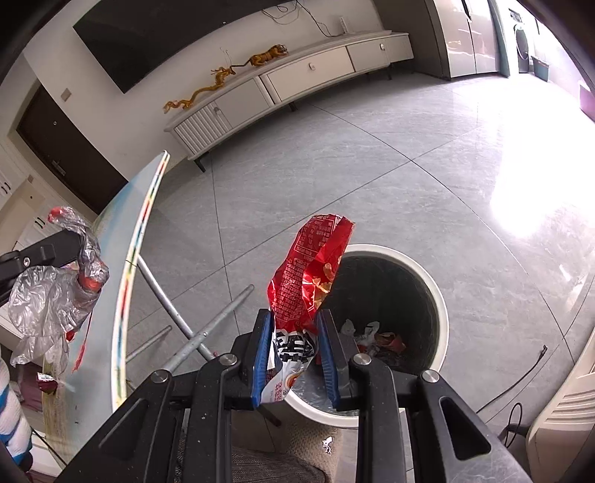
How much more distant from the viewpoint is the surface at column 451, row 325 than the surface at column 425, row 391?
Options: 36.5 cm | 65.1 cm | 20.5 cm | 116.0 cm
36.5 cm
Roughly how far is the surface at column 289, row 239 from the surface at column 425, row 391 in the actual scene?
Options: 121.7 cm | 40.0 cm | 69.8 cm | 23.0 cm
69.8 cm
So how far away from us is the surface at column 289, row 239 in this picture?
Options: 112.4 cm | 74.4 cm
74.4 cm
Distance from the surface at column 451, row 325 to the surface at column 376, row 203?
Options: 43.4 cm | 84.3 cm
43.4 cm
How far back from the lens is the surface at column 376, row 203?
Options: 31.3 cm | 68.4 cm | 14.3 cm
68.4 cm
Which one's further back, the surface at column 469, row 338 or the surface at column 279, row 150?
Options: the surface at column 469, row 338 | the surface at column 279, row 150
the surface at column 279, row 150
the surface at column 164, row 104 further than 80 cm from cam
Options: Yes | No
Yes
